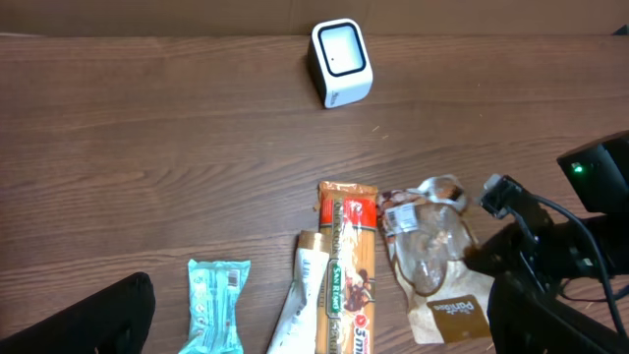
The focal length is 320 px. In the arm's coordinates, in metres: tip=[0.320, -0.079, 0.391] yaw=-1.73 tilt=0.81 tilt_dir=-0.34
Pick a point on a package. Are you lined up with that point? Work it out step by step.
Package: at (346, 313)
Where the gripper would land if it went straight down: (260, 290)
Error right in the image: about 0.119 m
Error up in the image: about -0.029 m
Image right, in the arm's axes = (cos(yaw), sin(yaw)) = (cos(-1.73), sin(-1.73)) = (-0.159, -0.987)
Image up, in the arm's axes = (-sin(yaw), cos(yaw)) = (0.987, -0.159)
Move = error right * image right + error up * image up = 0.119 * (-0.159, -0.987) + (-0.029) * (0.987, -0.159) = (-0.048, -0.113) m
Goal = tip + move = (0.320, -0.079) + (-0.048, -0.113) = (0.272, -0.192) m
Length of the move = sqrt((-0.048)^2 + (-0.113)^2) = 0.123 m
Lined up (within 0.02 m)? 0.123 >= 0.02, so no
